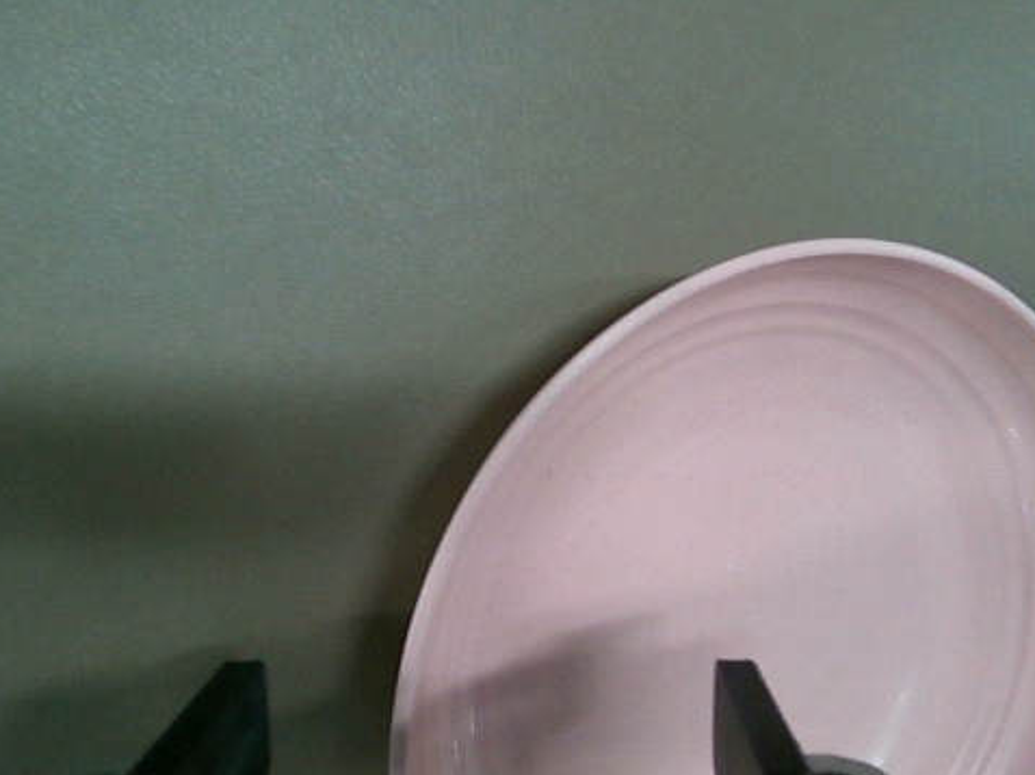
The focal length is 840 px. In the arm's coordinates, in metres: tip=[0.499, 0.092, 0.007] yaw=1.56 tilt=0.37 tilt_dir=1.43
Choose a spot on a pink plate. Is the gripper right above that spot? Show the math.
Pink plate: pixel (828, 466)
Spot straight below the gripper: (478, 665)
Error right in the image ≈ 0.092 m
Error up in the image ≈ 0.030 m
Image right, in the arm's axes = (cos(yaw), sin(yaw)) = (cos(1.56), sin(1.56)) = (0.011, 1.000)
Image up, in the arm's axes = (-sin(yaw), cos(yaw)) = (-1.000, 0.011)
Move = error right * image right + error up * image up = 0.092 * (0.011, 1.000) + 0.030 * (-1.000, 0.011) = (-0.029, 0.092) m
Target = tip + move = (0.499, 0.092) + (-0.029, 0.092) = (0.470, 0.184) m
Distance to move = sqrt((-0.029)^2 + 0.092^2) = 0.096 m
Lined up (within 0.02 m)? 0.096 >= 0.02, so no
